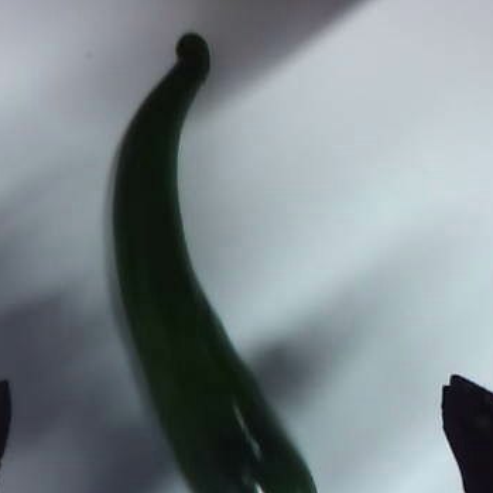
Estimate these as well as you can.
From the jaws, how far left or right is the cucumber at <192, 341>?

1cm to the left

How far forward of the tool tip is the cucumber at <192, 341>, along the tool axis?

5cm

